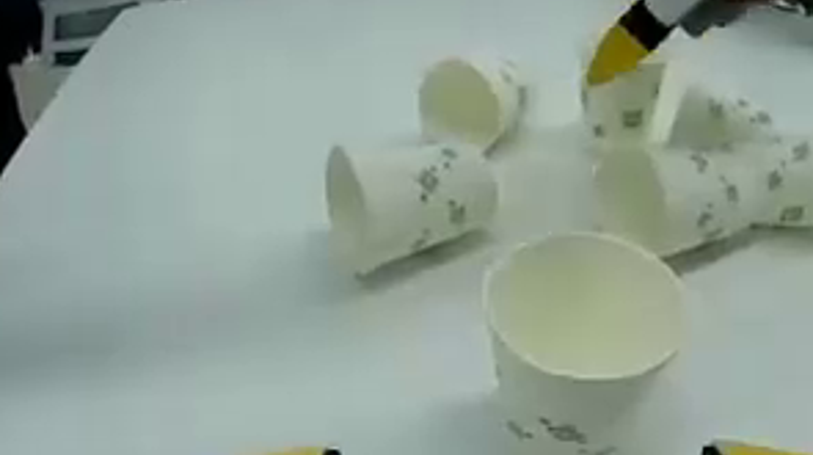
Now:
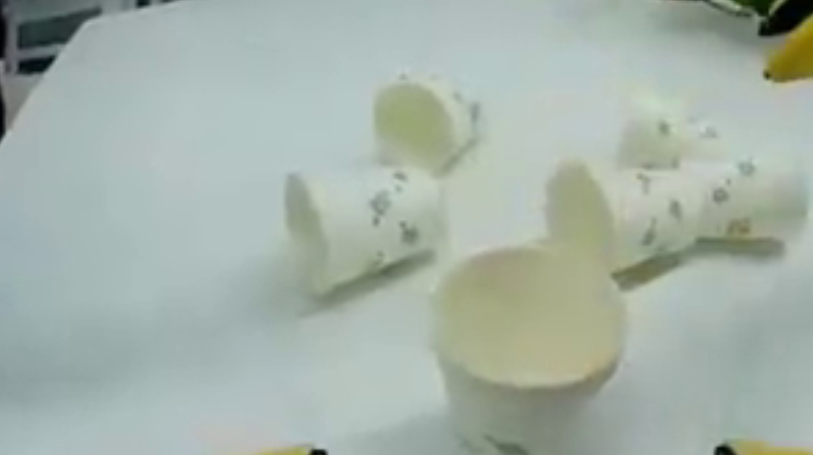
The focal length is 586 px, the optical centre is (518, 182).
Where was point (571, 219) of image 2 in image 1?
[621, 202]
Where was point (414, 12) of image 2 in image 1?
[457, 1]
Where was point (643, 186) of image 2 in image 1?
[698, 168]
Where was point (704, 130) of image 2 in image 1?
[755, 115]
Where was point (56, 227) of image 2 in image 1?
[89, 206]
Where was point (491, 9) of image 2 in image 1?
[535, 0]
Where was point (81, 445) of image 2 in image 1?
[105, 423]
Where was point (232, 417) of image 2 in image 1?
[266, 398]
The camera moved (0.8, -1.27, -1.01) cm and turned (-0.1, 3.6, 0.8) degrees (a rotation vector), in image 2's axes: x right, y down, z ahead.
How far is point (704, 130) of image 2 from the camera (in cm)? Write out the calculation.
In image 1: (755, 115)
Lens distortion: too large to triangulate
Depth by eye ~ 42.7 cm
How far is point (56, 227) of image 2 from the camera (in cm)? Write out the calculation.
In image 1: (89, 206)
Lens distortion: too large to triangulate
Depth by eye ~ 36.0 cm
